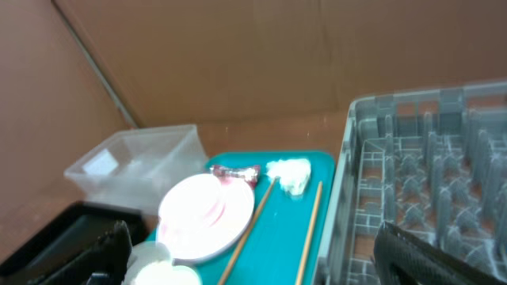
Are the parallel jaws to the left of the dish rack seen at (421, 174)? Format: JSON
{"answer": true}
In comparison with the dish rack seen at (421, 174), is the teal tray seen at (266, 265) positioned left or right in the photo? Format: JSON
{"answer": "left"}
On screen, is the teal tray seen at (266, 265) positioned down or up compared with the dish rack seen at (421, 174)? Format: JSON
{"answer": "down"}
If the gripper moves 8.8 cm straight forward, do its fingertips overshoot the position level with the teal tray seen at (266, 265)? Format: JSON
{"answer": false}
